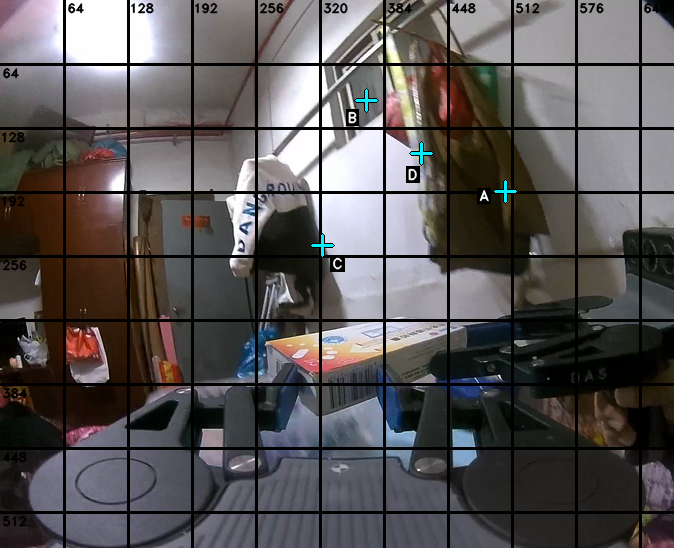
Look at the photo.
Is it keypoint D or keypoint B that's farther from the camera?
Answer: keypoint B
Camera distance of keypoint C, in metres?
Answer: approx. 1.61 meters
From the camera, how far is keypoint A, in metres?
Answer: approx. 0.57 meters
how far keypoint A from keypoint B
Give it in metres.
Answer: approx. 1.01 meters
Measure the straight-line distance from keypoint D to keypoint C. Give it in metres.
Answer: approx. 1.02 meters
